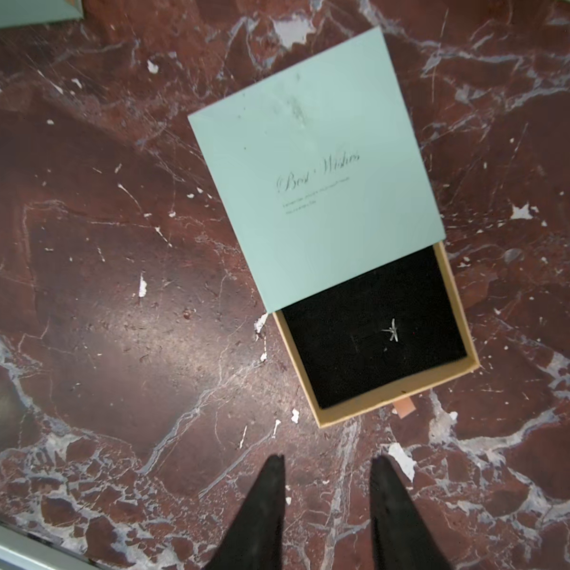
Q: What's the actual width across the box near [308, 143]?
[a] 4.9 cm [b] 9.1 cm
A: [b] 9.1 cm
